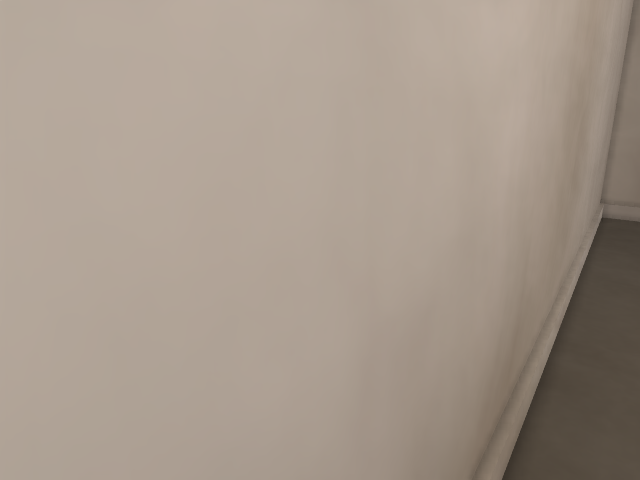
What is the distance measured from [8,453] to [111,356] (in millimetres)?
39

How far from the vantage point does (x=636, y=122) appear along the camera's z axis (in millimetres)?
3154

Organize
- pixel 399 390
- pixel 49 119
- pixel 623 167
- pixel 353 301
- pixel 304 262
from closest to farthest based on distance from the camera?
pixel 49 119 → pixel 304 262 → pixel 353 301 → pixel 399 390 → pixel 623 167

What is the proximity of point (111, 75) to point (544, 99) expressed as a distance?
841mm

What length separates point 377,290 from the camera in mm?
361

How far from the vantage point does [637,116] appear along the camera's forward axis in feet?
10.32

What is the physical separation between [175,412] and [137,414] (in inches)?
0.79

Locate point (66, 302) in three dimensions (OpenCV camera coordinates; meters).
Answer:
(-0.078, 0.019, 0.155)

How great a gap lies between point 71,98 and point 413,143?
0.27 metres

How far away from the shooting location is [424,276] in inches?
17.60

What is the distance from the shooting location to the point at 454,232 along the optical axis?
507 mm

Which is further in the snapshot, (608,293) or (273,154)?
(608,293)

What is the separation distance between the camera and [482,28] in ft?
1.58

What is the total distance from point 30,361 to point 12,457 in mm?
29

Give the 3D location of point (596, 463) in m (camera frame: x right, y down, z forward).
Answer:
(0.544, 0.440, 0.985)

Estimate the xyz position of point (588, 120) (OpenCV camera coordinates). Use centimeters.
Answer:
(87.7, -39.0, 163.5)

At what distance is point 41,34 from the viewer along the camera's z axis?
0.14 m

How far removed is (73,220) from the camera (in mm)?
153

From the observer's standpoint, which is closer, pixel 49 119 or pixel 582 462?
pixel 49 119

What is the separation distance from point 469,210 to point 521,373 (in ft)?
2.45

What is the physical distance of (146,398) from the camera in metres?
0.19

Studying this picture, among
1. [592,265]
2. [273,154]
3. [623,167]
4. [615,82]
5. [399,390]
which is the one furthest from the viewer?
[623,167]

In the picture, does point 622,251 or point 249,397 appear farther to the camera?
point 622,251
